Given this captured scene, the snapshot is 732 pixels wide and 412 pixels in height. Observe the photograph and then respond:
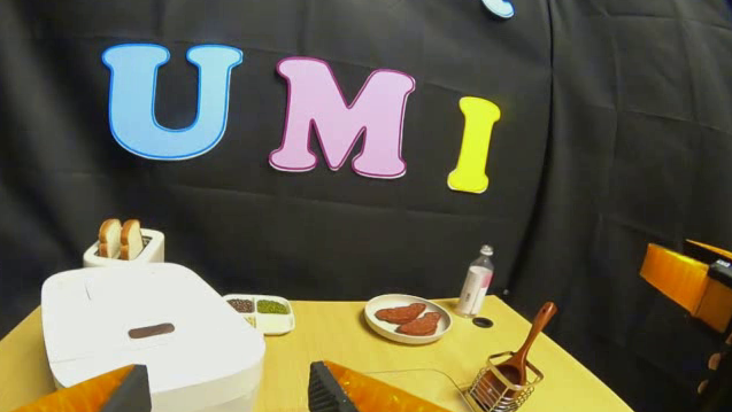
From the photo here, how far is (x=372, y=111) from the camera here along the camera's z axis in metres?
0.914

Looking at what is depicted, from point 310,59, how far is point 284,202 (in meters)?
0.409

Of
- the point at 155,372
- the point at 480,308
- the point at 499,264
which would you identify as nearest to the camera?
the point at 155,372

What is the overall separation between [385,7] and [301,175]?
22.52 inches

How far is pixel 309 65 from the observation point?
833 millimetres

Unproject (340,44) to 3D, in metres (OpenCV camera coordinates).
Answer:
(-0.033, -0.457, 0.848)

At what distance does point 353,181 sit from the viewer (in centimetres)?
93.4

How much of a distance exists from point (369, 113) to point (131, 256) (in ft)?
2.213

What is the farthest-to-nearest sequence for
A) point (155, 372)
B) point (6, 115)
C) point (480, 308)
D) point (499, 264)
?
point (499, 264)
point (480, 308)
point (6, 115)
point (155, 372)

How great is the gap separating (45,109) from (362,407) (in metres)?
0.940

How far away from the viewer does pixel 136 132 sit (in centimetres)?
70.9

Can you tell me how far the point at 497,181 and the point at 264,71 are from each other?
0.763 m

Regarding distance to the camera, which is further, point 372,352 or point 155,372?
point 372,352

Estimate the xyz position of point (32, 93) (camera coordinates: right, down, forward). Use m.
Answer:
(-0.751, -0.320, 0.557)

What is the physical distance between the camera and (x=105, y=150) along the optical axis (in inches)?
27.10

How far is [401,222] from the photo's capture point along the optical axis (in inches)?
39.77

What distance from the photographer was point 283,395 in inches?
19.96

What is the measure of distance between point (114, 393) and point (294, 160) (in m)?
0.806

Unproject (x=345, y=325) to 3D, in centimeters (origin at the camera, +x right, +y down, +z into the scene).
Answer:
(-3.1, 30.0, 78.8)

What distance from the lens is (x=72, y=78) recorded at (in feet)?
2.022

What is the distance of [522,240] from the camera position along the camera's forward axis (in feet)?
3.950

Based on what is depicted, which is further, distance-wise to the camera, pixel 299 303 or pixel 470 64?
pixel 470 64
